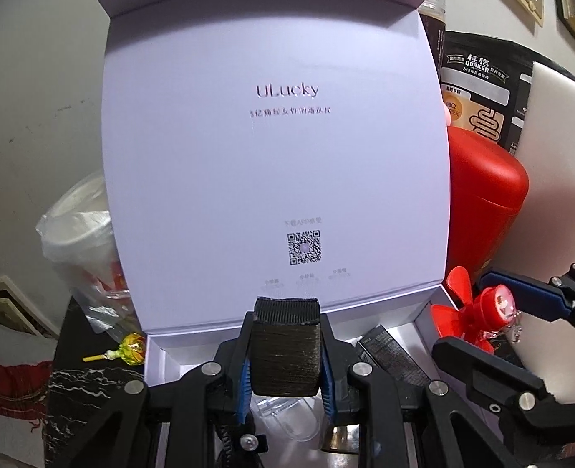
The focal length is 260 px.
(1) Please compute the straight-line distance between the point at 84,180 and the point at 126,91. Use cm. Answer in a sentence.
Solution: That's roughly 9.7 cm.
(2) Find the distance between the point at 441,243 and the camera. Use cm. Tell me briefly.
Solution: Approximately 16.5 cm.
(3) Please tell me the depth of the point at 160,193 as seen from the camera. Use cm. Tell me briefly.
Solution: Somewhere near 12.8 cm.
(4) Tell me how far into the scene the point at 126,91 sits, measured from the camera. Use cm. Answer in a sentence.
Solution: The camera is 11.1 cm from the point at 126,91.
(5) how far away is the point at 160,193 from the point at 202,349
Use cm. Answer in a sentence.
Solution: They're about 11.2 cm apart.
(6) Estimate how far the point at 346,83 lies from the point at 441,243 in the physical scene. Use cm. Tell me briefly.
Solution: Estimated: 12.8 cm.
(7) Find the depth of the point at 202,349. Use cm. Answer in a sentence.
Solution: The depth is 16.4 cm.
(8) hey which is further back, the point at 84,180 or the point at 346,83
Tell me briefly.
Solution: The point at 84,180, I'd say.
